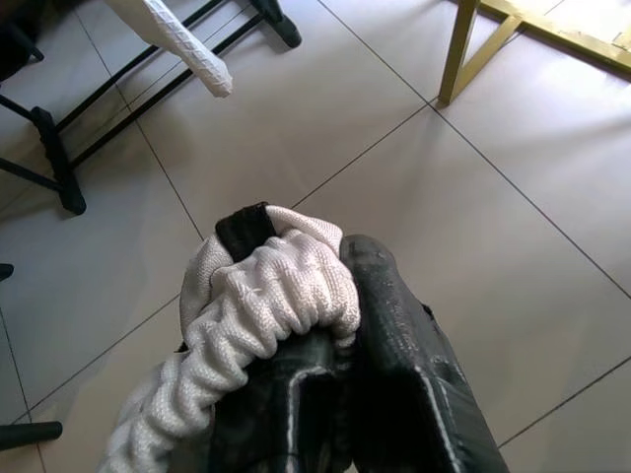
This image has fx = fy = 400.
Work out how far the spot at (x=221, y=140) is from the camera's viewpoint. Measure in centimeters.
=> 100.0 cm.
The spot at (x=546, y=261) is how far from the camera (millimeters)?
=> 724 mm.
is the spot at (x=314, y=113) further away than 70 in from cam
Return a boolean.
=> False
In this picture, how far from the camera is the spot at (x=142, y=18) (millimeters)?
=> 706 mm.
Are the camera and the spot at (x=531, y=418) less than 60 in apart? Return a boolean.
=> True
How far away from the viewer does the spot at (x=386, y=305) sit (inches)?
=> 2.4 in.
